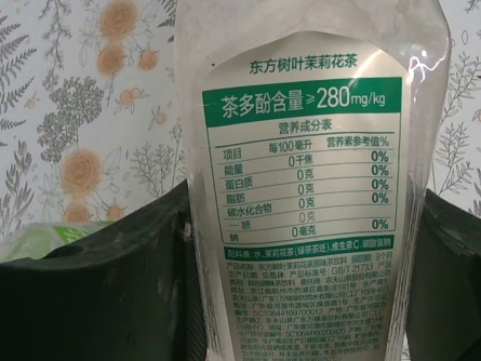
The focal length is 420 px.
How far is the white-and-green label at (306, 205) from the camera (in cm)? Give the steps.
True span ≈ 4.2 cm
Opposite edges: (212, 205), (404, 205)
Span in pixels = 404 - 212 = 192 px
Distance from the camera = focal length * true span / span in pixels = 420 * 4.2 / 192 = 9.2 cm
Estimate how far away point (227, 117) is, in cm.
8.2
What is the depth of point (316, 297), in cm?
9.7
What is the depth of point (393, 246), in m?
0.097
